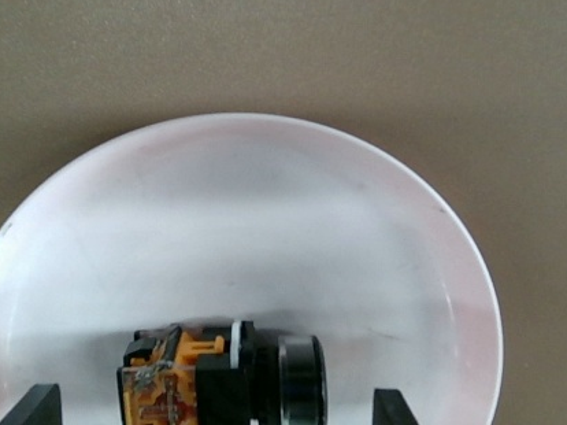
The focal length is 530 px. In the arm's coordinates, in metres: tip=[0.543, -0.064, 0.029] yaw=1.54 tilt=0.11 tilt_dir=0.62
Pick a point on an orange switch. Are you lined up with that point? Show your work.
Orange switch: at (219, 398)
Where the gripper would land: (221, 394)
Gap right in the image ≈ -0.001 m
Gap up in the image ≈ -0.002 m
Image right, in the arm's axes = (cos(yaw), sin(yaw)) = (cos(1.54), sin(1.54)) = (0.031, 1.000)
Image up, in the arm's axes = (-sin(yaw), cos(yaw)) = (-1.000, 0.031)
Move = gap right × image right + gap up × image up = -0.001 × (0.031, 1.000) + (-0.002) × (-1.000, 0.031) = (0.002, -0.001) m
Target = tip + move = (0.543, -0.064) + (0.002, -0.001) = (0.545, -0.065) m
Distance to move = √(0.002² + (-0.001)²) = 0.002 m
Lined up (within 0.02 m)? 0.002 < 0.02, so yes
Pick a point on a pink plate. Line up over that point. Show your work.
Pink plate: at (228, 221)
Where the gripper would land: (221, 394)
Gap right in the image ≈ 0.003 m
Gap up in the image ≈ 0.050 m
Image right, in the arm's axes = (cos(yaw), sin(yaw)) = (cos(1.54), sin(1.54)) = (0.031, 1.000)
Image up, in the arm's axes = (-sin(yaw), cos(yaw)) = (-1.000, 0.031)
Move = gap right × image right + gap up × image up = 0.003 × (0.031, 1.000) + 0.050 × (-1.000, 0.031) = (-0.050, 0.005) m
Target = tip + move = (0.543, -0.064) + (-0.050, 0.005) = (0.493, -0.059) m
Distance to move = √((-0.050)² + 0.005²) = 0.050 m
Lined up before the move (within 0.02 m)? 0.050 ≥ 0.02, so no
